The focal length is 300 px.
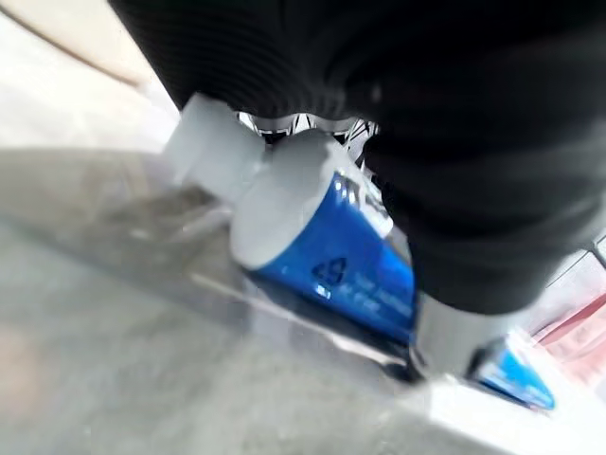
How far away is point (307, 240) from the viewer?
0.121 metres

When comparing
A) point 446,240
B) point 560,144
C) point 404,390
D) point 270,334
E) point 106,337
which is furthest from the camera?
point 404,390

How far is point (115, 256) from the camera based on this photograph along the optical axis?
0.114m

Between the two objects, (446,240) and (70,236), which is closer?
(446,240)

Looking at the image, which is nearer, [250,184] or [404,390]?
[250,184]

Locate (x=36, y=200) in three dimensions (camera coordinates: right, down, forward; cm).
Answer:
(-9.8, -1.7, 10.7)

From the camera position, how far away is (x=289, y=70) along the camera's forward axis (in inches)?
2.95

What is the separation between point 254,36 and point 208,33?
0.011 metres

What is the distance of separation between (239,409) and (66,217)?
0.095m

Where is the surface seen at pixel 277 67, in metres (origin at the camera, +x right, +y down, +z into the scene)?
(-0.007, -0.046, 0.075)

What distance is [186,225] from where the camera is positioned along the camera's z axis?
138mm

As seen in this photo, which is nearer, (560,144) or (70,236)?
(560,144)

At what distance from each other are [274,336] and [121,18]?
0.111 meters

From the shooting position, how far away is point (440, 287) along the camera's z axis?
0.094m

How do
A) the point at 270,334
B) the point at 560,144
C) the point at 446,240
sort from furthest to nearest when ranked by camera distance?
the point at 270,334 > the point at 446,240 > the point at 560,144

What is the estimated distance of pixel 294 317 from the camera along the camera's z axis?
0.138 metres

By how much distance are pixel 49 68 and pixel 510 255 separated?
9.22 inches

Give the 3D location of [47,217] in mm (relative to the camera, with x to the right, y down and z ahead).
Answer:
(-93, -11, 106)

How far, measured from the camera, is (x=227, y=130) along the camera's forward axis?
102 mm

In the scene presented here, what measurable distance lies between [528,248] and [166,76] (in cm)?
10.8

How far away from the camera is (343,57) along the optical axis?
0.190ft

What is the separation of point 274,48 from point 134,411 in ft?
0.343

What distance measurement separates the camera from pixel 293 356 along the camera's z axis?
12.4cm
